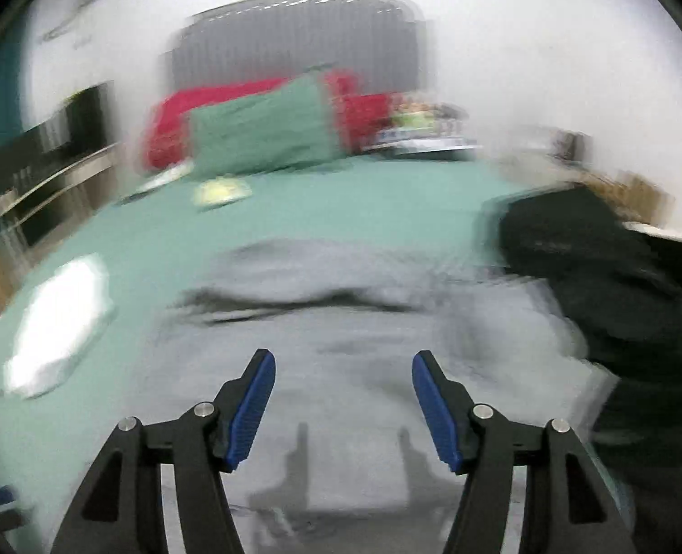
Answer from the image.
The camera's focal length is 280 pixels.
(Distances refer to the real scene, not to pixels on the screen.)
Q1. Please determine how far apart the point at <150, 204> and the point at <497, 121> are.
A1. about 1.831m

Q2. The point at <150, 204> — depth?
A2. about 0.722m

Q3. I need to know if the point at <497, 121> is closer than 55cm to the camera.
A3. nope

